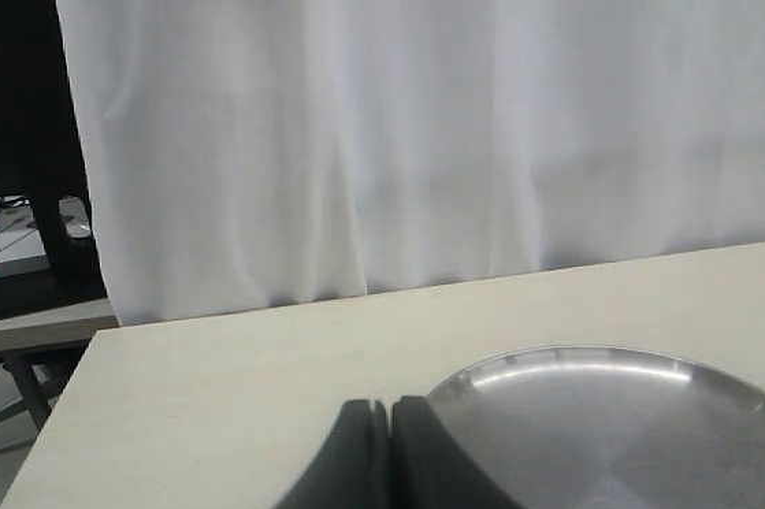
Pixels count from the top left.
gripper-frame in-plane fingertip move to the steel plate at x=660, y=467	right 17.0 cm / down 17.4 cm
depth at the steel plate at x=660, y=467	42.0 cm
